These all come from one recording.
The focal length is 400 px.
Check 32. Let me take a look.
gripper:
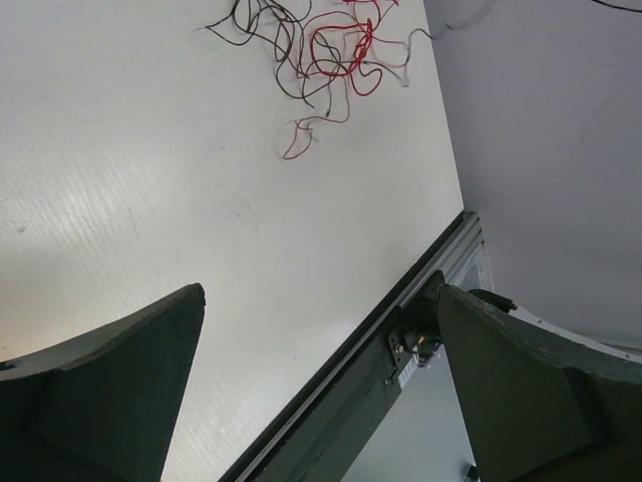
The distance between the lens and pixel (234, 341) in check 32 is 41.3 centimeters.
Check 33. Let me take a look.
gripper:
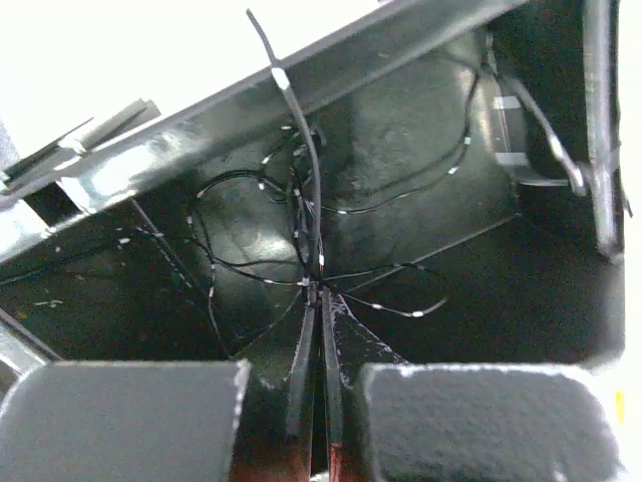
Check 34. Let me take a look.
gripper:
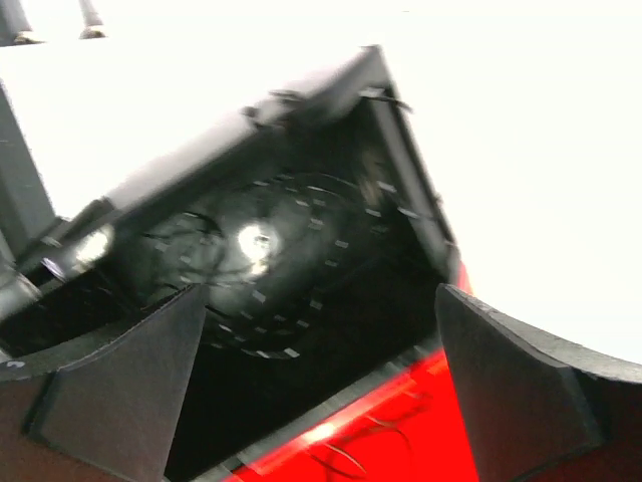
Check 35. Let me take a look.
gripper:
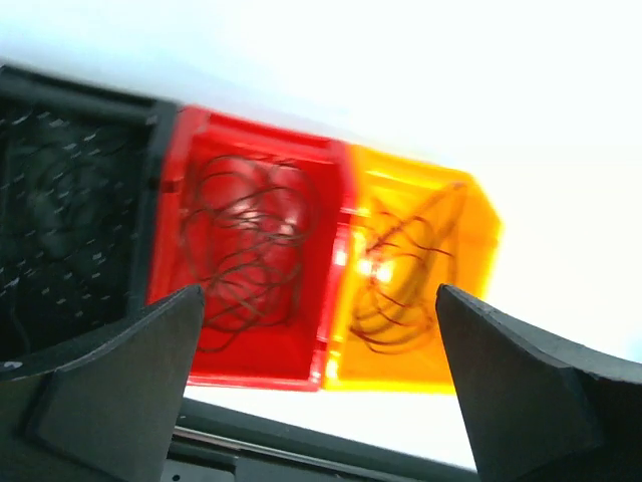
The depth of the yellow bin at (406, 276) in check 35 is 35.8 centimeters.
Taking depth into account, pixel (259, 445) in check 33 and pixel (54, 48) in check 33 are 14.1 centimeters apart.
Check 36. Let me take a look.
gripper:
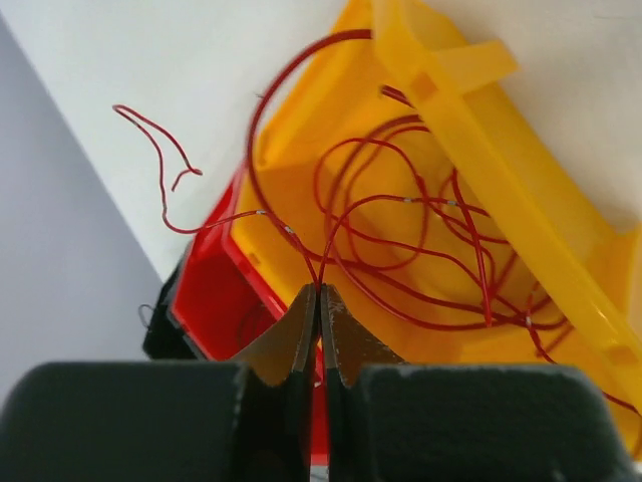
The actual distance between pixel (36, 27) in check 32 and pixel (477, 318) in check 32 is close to 34.5 centimeters.
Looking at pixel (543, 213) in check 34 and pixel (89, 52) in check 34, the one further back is pixel (543, 213) in check 34.
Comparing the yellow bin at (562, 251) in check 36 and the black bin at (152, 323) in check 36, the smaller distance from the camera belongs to the yellow bin.
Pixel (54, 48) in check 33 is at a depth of 12.4 centimeters.
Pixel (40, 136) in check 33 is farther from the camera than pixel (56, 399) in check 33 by 10.3 centimeters.
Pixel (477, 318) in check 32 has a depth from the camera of 11.0 centimeters.
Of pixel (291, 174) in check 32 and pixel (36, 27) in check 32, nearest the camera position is pixel (36, 27) in check 32.
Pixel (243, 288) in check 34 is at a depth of 22.0 centimeters.
